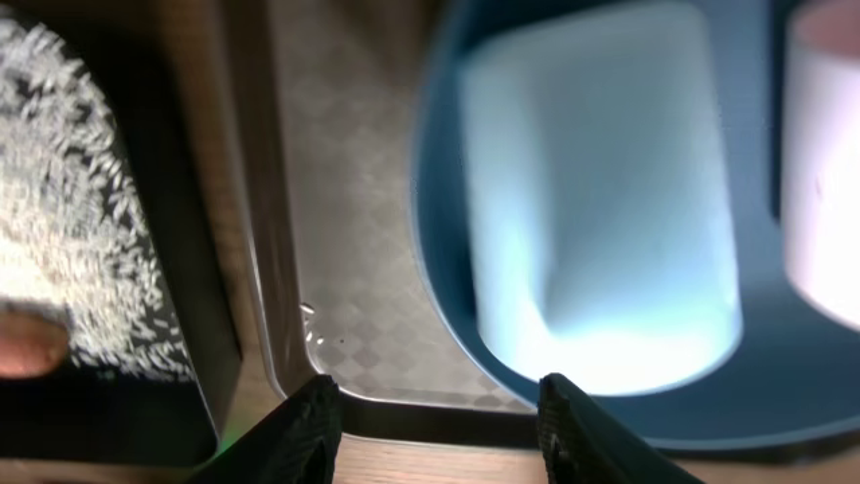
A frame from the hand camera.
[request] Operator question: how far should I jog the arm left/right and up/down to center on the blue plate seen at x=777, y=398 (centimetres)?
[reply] Right: 12.8 cm / down: 5.0 cm.
